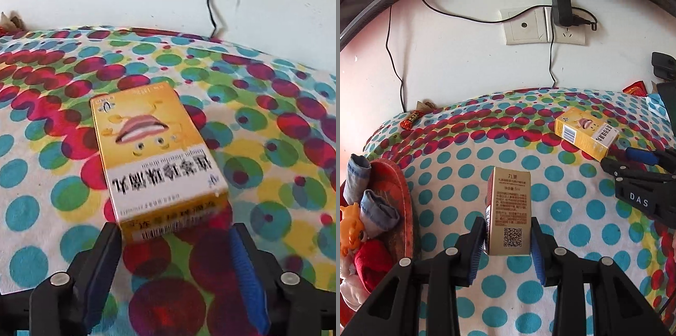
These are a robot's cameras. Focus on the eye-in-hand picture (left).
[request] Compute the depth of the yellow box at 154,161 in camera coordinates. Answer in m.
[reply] I'd say 0.117 m.
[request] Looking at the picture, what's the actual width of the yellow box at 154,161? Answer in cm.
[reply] My estimate is 5.0 cm.
